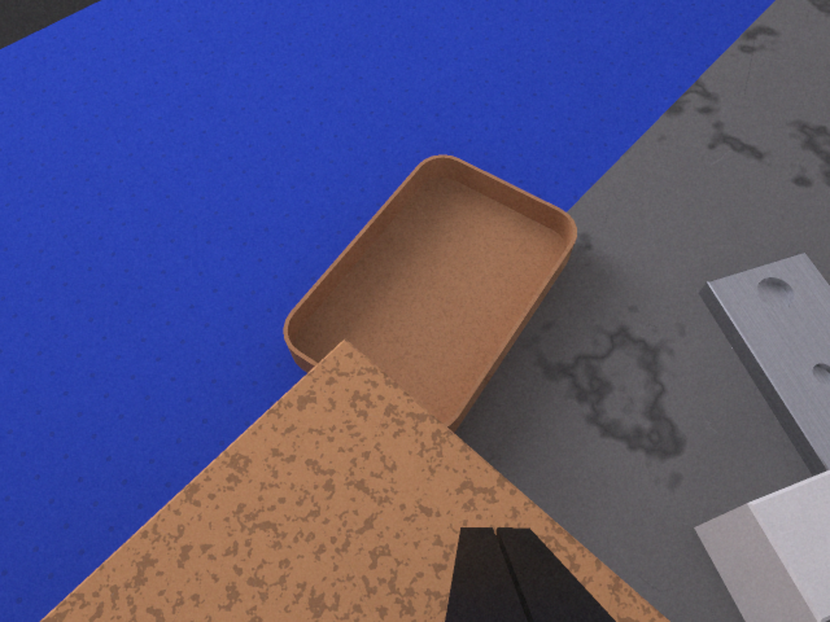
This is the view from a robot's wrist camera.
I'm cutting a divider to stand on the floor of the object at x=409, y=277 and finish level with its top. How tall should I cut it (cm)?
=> approx. 1.4 centimeters
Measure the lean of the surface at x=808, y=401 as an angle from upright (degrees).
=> approx. 90 degrees
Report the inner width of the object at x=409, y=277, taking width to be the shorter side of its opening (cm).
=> approx. 7.4 centimeters
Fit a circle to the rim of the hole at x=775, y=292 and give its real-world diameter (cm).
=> approx. 1.4 centimeters
